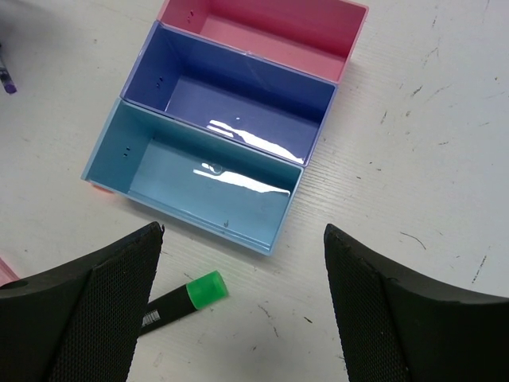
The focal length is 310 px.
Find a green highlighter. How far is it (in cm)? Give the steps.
Location: (187, 294)
Endpoints: (173, 290), (185, 316)
Size in pixels = √((185 − 173)² + (316 − 290)²) = 29 px
Actual size ≈ 2.7 cm
Distance from the camera = focal length × actual size / size in pixels = 310 × 2.7 / 29 = 28.9 cm
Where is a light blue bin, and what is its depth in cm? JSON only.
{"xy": [199, 175], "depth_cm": 31.9}
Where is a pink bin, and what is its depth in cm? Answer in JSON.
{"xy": [262, 32], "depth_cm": 33.4}
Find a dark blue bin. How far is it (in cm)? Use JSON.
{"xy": [231, 95], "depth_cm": 32.7}
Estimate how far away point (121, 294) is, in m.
0.10
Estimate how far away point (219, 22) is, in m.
0.34
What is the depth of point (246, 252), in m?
0.31
